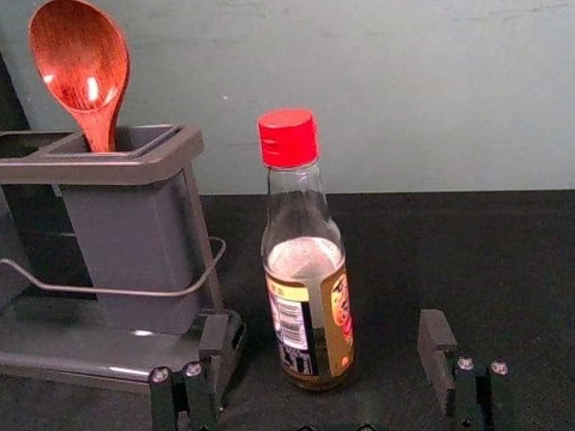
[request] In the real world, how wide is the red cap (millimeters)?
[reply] 28 millimetres
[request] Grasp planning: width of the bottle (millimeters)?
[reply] 44 millimetres
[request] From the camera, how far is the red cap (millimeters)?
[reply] 235 millimetres
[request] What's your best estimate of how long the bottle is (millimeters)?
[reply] 166 millimetres
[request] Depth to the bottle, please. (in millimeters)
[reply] 252 millimetres
